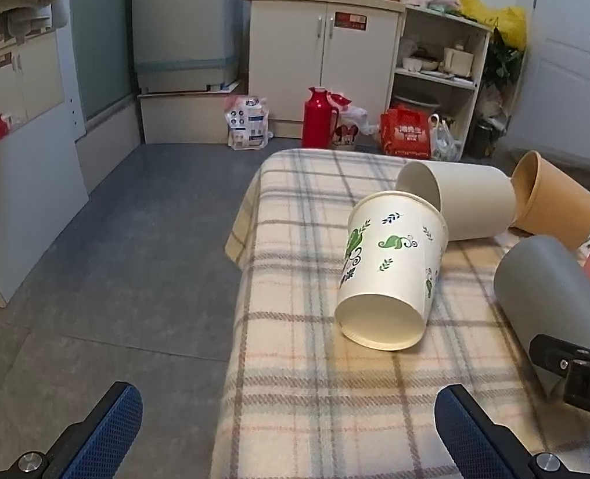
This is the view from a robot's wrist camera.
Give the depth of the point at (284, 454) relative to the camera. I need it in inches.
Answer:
6.0 in.
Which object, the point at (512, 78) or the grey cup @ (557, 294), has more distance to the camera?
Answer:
the point at (512, 78)
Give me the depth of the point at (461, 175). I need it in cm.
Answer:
About 27.1 cm from the camera.
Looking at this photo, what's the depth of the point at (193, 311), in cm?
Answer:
Estimated at 87.2 cm.
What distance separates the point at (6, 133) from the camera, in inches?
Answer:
The camera is 30.5 in from the point at (6, 133).
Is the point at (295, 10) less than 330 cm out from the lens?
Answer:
Yes.
